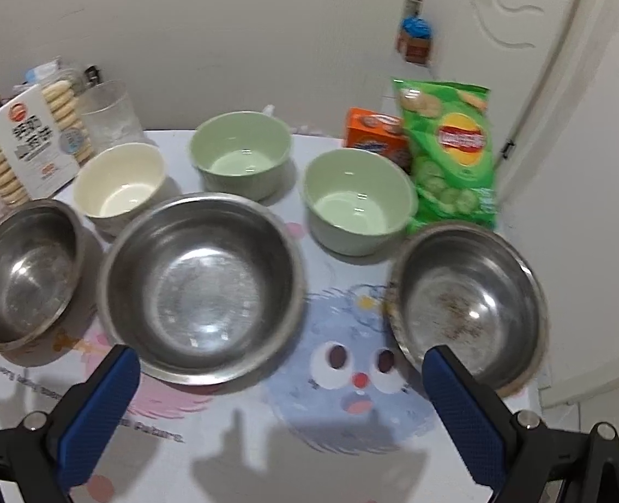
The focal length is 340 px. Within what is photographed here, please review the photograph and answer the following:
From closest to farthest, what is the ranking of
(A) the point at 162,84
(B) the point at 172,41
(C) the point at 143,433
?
(C) the point at 143,433 → (B) the point at 172,41 → (A) the point at 162,84

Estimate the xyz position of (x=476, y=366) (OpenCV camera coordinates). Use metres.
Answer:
(0.174, 0.117, 0.301)

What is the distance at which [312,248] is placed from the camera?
1.180 ft

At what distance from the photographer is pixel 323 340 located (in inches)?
12.04

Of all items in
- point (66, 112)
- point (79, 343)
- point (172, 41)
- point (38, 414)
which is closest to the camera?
point (38, 414)

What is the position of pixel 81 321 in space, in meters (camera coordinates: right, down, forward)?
(-0.233, 0.073, 0.283)

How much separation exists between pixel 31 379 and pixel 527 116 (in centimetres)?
165.1

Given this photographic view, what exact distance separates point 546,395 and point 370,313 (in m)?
1.14

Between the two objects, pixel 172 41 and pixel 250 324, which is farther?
pixel 172 41

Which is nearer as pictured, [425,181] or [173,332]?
[173,332]

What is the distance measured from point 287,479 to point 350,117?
1.335ft

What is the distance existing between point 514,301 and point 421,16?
2737 mm

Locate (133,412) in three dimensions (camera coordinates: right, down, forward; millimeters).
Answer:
(-156, 146, 247)

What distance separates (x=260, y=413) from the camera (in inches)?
10.39

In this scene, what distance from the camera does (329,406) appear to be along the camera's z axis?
0.898ft

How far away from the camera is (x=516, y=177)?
1.26 m

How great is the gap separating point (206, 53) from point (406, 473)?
1081 mm

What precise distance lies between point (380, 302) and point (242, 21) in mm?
866

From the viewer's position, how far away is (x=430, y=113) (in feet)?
1.10

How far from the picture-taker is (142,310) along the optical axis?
0.29m

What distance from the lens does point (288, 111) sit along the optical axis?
3.466 ft

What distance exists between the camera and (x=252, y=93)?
3.256 ft
